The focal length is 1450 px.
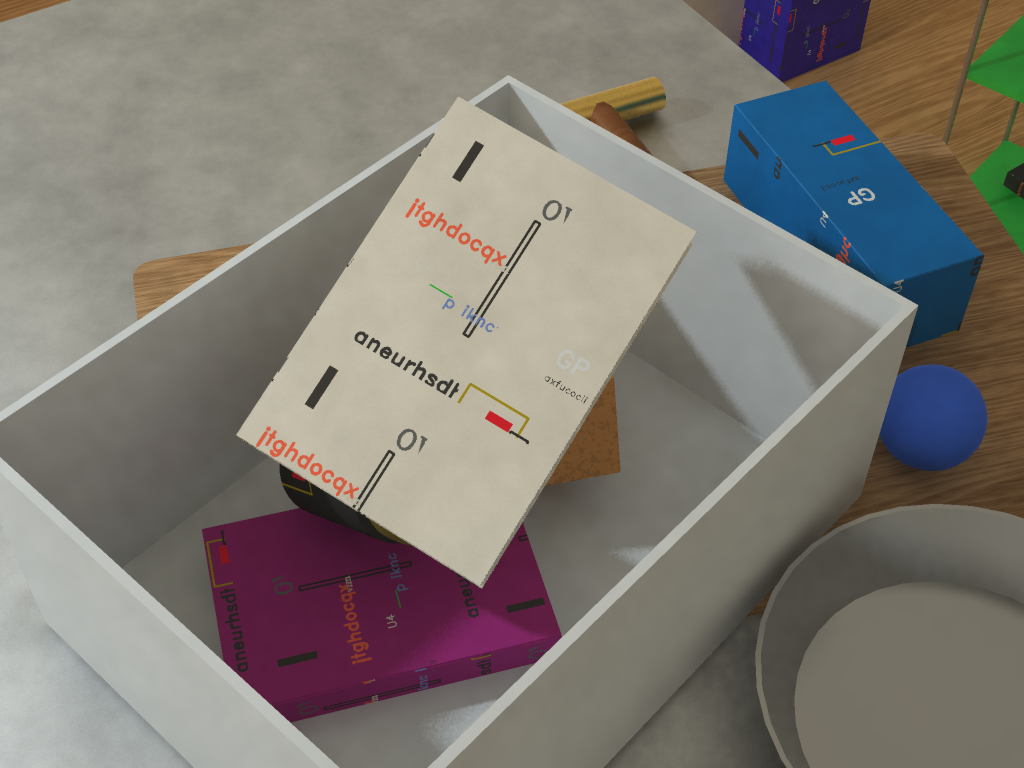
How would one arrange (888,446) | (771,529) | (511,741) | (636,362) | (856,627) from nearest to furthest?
(511,741), (771,529), (856,627), (888,446), (636,362)

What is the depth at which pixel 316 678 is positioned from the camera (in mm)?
791

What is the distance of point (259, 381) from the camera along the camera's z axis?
0.873 metres

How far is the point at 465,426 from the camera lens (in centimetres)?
73.8

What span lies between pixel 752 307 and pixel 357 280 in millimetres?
251

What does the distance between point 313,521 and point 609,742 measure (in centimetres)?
22.2

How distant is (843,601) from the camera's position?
84.9 centimetres

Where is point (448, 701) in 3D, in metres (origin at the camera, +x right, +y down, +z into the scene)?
(-0.035, 0.177, 0.808)

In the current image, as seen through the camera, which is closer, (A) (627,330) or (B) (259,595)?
(A) (627,330)

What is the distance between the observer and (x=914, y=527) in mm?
851

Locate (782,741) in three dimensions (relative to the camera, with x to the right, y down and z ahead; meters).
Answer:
(0.141, 0.187, 0.756)

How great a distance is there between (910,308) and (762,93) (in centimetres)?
44.8

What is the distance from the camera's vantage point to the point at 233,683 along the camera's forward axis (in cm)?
62.7

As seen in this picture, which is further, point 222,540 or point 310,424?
point 222,540

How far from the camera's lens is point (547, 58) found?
121.1cm

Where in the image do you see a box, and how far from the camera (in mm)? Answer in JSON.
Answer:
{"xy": [851, 201], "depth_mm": 980}

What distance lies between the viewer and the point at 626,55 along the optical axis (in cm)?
121.4

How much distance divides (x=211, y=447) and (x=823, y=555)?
1.205 ft

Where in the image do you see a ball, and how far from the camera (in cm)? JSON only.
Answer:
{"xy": [934, 418], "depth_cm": 87.2}
